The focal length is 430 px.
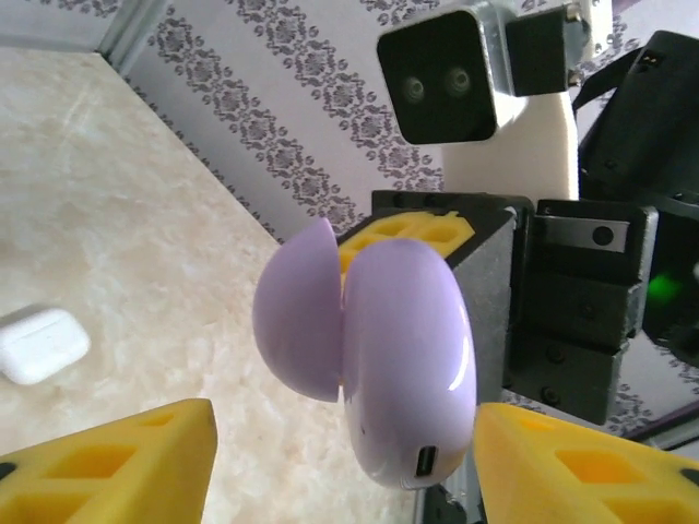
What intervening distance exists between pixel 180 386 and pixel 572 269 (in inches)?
13.35

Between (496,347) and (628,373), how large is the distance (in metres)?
0.662

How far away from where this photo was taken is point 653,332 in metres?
0.204

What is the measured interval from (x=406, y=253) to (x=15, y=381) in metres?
0.310

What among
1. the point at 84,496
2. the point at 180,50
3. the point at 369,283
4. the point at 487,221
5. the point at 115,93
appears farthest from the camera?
the point at 180,50

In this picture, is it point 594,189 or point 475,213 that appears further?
point 594,189

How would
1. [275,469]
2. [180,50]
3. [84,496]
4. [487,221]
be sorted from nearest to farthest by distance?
[84,496], [487,221], [275,469], [180,50]

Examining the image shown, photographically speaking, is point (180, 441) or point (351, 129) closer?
point (180, 441)

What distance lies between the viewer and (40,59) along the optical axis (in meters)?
0.509

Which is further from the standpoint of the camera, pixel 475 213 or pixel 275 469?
pixel 275 469

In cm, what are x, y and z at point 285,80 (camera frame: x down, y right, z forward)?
(-27.1, -8.3, 62.6)

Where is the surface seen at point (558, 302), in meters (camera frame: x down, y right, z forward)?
(0.012, 0.071, 0.140)

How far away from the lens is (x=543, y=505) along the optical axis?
6.1cm

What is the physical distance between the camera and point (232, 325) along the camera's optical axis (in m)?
0.470

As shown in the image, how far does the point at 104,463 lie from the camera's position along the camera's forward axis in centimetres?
7.2

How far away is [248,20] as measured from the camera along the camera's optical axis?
608 mm

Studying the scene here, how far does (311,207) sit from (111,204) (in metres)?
0.310

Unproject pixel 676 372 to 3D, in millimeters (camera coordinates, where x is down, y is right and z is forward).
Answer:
(159, 497, 631)

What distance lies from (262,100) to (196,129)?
0.414 feet

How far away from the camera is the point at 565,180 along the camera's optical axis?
5.88 inches

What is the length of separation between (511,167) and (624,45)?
50.8 cm

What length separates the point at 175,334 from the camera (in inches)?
16.03

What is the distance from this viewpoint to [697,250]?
18.9 centimetres
